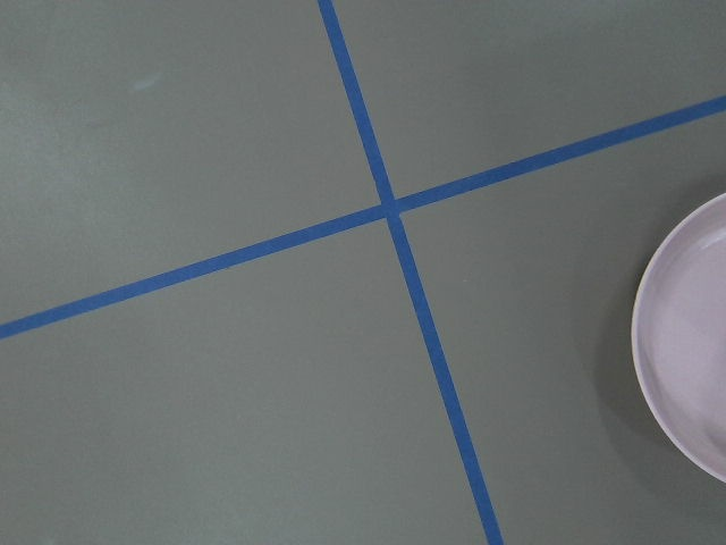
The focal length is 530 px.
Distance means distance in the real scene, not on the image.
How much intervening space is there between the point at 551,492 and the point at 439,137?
256 millimetres

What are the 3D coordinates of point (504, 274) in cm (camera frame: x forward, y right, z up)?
(36.5, 9.8, 0.0)

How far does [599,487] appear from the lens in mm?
356

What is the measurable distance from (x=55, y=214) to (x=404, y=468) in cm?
31.2

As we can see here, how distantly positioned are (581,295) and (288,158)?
0.741 feet

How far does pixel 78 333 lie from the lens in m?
0.383

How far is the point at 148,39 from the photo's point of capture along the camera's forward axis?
38.7 centimetres

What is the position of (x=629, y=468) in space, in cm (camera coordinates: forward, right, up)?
(35.5, 18.0, -13.1)

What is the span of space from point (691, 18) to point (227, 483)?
1.504 feet

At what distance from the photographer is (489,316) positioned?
0.364 m

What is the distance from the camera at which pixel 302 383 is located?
37.1 centimetres

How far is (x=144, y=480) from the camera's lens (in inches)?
14.80

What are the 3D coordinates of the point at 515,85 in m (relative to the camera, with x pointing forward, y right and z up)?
(0.369, 0.107, 0.132)

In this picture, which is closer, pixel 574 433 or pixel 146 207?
pixel 574 433

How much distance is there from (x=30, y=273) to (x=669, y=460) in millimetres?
470

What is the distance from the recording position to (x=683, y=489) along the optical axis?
0.352 metres

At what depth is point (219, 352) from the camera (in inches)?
14.79

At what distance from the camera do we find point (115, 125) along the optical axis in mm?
386

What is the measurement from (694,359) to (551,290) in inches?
4.01

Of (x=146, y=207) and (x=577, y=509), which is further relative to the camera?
(x=146, y=207)
